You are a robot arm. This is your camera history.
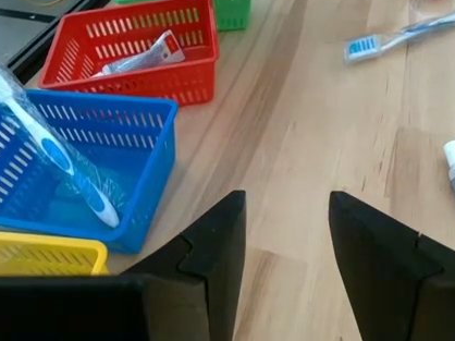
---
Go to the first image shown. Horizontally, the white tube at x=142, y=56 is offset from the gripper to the left.
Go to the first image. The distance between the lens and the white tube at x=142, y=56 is 35 cm.
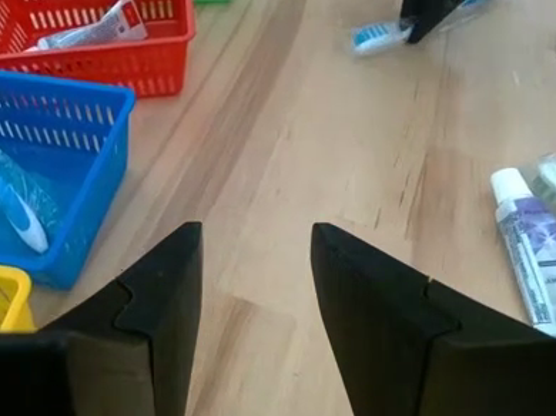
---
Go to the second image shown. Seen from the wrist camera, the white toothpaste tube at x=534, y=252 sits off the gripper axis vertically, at 6 cm down.
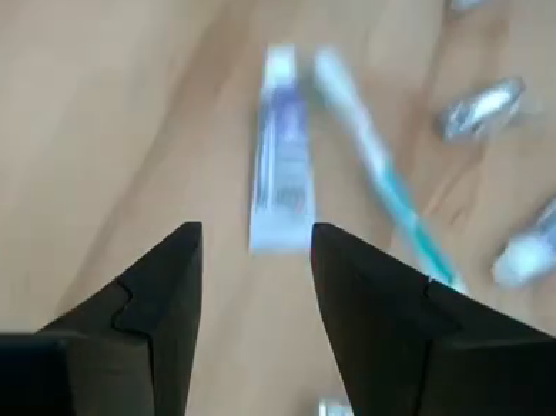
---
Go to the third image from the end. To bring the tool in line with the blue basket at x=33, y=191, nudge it left.
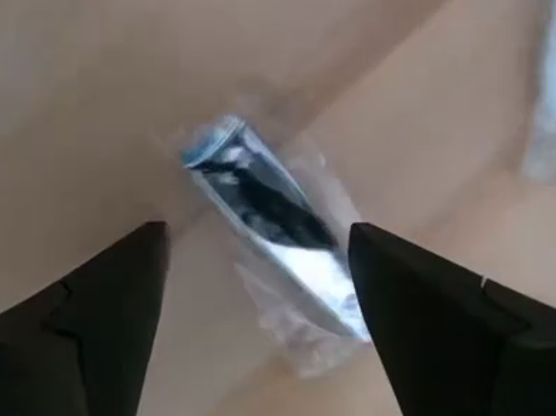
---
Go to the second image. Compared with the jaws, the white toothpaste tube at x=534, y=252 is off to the right.
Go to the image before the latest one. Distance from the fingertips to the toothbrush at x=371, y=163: 16 cm.
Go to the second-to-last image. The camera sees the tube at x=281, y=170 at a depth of 23 cm.
